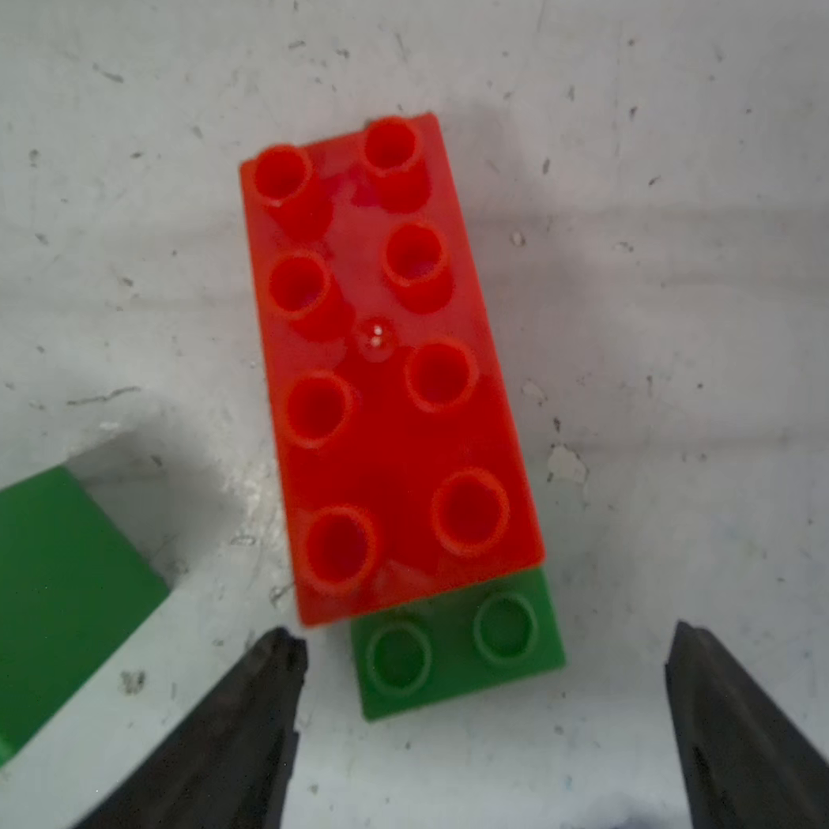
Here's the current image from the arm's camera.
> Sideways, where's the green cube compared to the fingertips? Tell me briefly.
Best guess: 0.005 m left.
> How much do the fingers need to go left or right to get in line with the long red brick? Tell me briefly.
Approximately 0.014 m left.
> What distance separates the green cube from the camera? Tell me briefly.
Estimated at 0.080 m.
